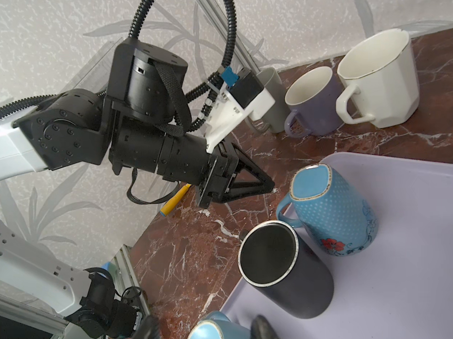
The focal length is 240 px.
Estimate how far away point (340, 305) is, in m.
0.292
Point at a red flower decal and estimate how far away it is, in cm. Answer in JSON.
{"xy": [331, 243], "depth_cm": 31.8}
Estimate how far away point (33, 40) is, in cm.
60.9
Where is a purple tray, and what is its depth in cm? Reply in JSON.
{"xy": [437, 323], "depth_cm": 22.9}
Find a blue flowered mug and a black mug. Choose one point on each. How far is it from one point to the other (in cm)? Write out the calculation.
Blue flowered mug: at (336, 215), depth ≈ 28.8 cm
Black mug: at (280, 266), depth ≈ 26.5 cm
Gap across the image ≈ 8.9 cm
Depth gap = 28.8 - 26.5 = 2.3 cm
Total distance = √(gap across the image² + depth gap²) = √(8.9² + 2.3²) = 9.2 cm
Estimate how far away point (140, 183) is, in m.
0.804
